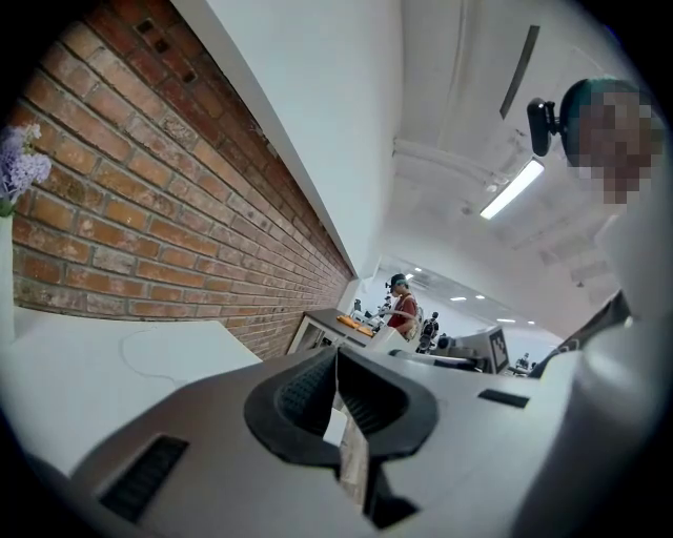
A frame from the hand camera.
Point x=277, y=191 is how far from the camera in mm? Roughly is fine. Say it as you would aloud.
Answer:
six hundred twenty-one millimetres
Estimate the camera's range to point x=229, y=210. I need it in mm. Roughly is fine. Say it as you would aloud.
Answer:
four hundred sixty-five millimetres
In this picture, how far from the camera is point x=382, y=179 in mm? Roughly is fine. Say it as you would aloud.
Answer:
one thousand six hundred twenty-five millimetres
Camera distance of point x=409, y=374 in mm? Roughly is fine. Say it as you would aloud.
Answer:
sixty-seven millimetres
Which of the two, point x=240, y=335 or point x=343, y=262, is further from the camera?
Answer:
point x=343, y=262
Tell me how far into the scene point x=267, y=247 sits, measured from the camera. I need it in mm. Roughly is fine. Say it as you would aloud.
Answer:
seven hundred seventeen millimetres
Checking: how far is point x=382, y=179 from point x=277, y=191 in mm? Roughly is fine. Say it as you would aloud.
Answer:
one thousand four hundred thirty-eight millimetres
